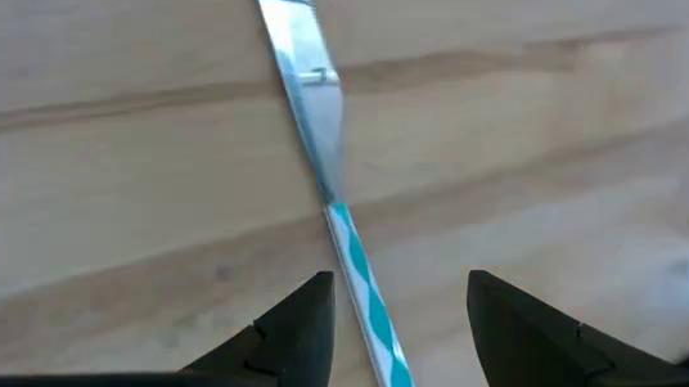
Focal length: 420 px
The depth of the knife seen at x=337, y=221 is 149 mm.
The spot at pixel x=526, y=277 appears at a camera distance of 206 mm.
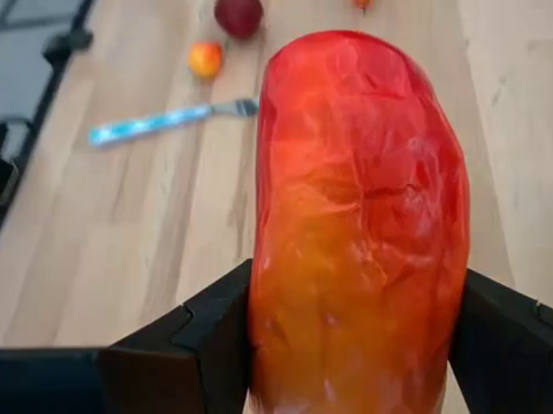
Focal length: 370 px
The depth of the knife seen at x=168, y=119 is 362 mm.
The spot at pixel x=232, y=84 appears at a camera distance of 370 mm.
